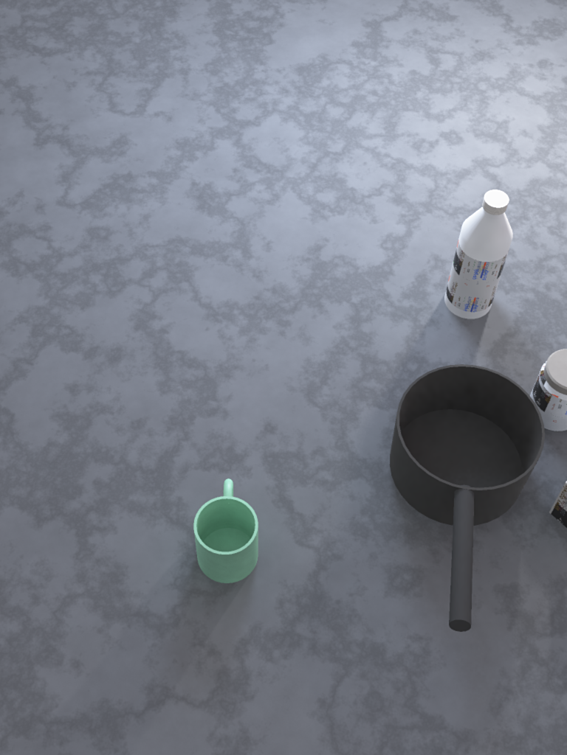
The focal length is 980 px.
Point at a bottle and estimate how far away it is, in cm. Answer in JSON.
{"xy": [480, 258], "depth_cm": 123.1}
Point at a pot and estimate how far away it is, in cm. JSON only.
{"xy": [464, 447], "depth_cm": 121.0}
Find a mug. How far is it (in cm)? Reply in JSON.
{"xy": [227, 534], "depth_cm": 113.7}
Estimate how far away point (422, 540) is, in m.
1.142
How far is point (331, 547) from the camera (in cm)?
113.4
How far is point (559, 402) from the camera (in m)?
1.175
